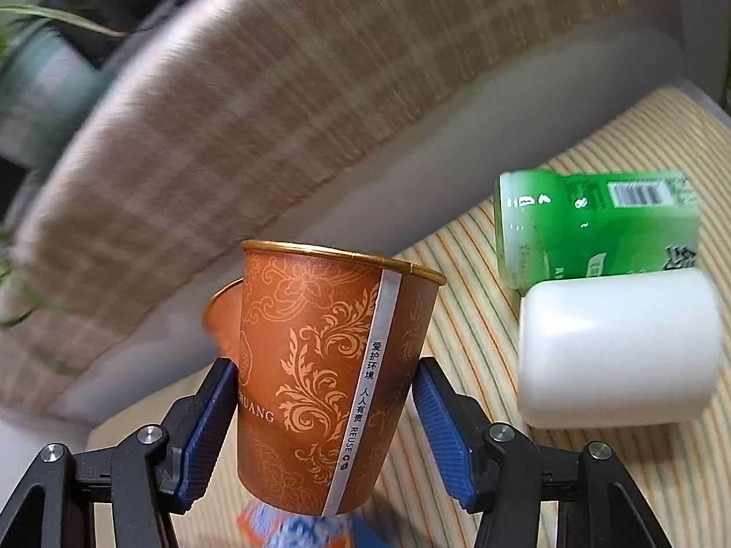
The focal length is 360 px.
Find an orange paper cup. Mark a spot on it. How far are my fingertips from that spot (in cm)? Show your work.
Where the fingertips would meet: pixel (328, 370), depth ≈ 12.9 cm
Orange paper cup: pixel (334, 327), depth ≈ 9.1 cm
Forward = object depth − fingertip depth = 9.1 − 12.9 = -3.8 cm
Right of the fingertips ≈ 0.1 cm
Down from the fingertips ≈ -2.3 cm
Distance = √(forward² + right² + down²) = √((-3.8)² + 0.1² + (-2.3)²) = 4.4 cm
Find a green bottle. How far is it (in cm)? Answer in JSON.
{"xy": [613, 223], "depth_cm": 12.3}
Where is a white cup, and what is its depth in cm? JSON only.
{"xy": [587, 374], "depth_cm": 10.7}
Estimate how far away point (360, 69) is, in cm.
18.3
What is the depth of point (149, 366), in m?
0.37
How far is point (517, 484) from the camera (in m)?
0.06
